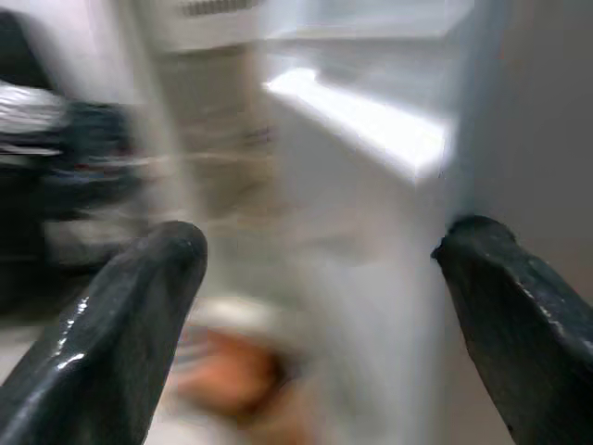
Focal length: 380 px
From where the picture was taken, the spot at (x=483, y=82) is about 8.1 centimeters away.
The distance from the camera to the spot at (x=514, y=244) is 7.9 centimeters.
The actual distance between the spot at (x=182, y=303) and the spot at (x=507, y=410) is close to 6.9 centimeters.
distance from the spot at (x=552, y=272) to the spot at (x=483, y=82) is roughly 4.2 centimeters
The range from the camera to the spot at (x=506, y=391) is 7.1 centimeters.
